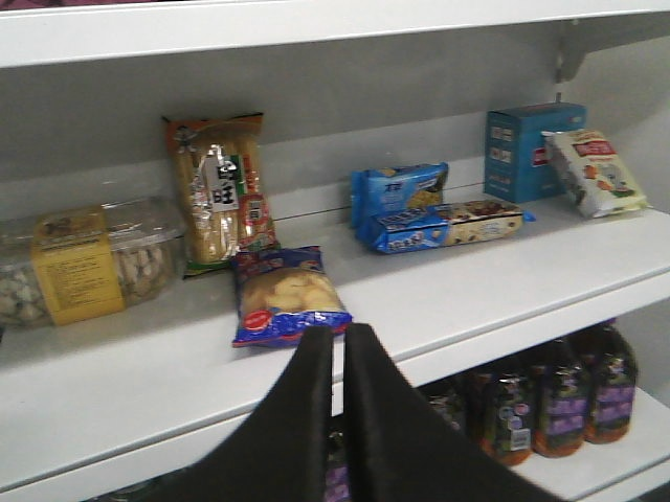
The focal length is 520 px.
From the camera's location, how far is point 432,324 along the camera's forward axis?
0.513 m

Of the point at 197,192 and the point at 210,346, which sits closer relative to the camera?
the point at 210,346

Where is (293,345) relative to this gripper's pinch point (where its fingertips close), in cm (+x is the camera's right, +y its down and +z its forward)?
(-3.9, 7.7, 37.3)

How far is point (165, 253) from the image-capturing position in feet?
1.926

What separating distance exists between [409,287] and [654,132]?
533mm

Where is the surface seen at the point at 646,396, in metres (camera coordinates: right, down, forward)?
(0.455, 0.239, 0.760)

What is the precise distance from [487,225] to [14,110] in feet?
1.940

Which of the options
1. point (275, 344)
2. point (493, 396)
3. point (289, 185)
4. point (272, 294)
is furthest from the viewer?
point (289, 185)

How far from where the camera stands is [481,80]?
858mm

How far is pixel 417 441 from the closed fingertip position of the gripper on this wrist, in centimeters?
5.0

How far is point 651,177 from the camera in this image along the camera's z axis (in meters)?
0.845

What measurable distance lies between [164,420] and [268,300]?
0.493 ft

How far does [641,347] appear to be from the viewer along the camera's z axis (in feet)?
3.105

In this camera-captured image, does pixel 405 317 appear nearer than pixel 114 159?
Yes

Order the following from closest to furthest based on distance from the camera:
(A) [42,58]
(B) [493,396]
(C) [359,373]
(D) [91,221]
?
(C) [359,373] < (A) [42,58] < (D) [91,221] < (B) [493,396]

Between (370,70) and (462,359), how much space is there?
463 millimetres

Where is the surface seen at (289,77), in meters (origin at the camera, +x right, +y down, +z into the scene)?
(-0.063, -0.217, 0.721)

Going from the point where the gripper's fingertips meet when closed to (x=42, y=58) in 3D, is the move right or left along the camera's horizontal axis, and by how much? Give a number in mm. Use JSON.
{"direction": "left", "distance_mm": 166}

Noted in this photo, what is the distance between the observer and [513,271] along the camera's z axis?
60.8 cm

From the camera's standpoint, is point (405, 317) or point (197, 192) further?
point (197, 192)

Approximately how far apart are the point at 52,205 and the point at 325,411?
2.191 feet

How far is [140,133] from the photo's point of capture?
663 mm

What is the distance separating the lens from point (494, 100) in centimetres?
87.1

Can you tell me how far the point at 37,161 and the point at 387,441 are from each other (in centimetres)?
67.6

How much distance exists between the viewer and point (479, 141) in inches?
34.23

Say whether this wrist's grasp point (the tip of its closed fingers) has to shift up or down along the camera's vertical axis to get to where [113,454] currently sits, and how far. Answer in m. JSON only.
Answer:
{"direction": "down", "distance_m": 0.134}

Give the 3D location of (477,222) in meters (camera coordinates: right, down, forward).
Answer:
(0.187, -0.015, 0.677)
